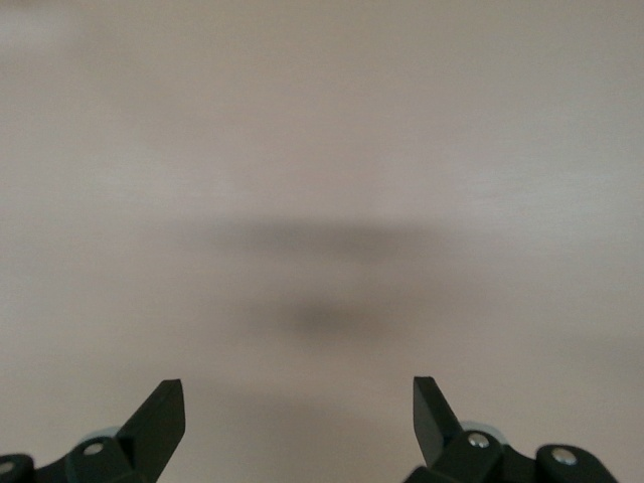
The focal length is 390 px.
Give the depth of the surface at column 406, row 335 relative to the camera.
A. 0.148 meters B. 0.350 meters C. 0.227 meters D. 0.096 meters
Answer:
B
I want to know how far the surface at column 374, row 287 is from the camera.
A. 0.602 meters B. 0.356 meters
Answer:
B
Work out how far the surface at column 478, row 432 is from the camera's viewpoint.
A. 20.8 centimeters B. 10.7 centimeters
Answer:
B
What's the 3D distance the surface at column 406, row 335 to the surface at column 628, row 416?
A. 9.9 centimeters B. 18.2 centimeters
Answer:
B
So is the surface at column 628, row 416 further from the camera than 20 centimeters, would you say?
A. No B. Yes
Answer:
B
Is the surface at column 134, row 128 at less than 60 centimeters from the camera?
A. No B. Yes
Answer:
B
